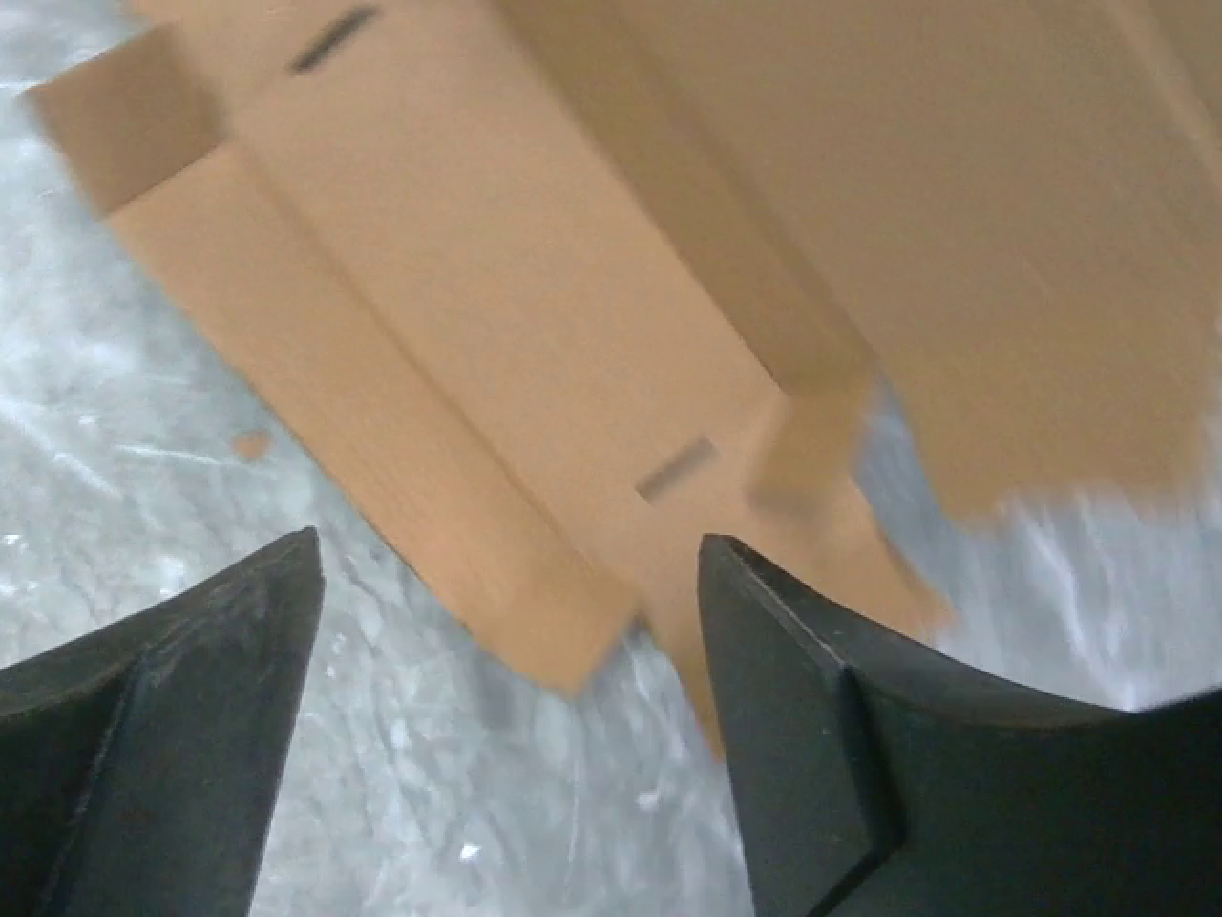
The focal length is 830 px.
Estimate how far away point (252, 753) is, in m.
0.116
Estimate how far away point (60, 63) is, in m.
0.248
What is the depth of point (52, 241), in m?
0.247
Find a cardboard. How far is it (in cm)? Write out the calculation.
Position in the image: (344, 172)
Edges: (342, 485), (644, 212)
Apparent span = sqrt((644 - 342)^2 + (485 - 212)^2) = 407 px
Physical span: about 13.4 cm
Depth = focal length * physical span / apparent span = 830 * 13.4 / 407 = 27.3 cm
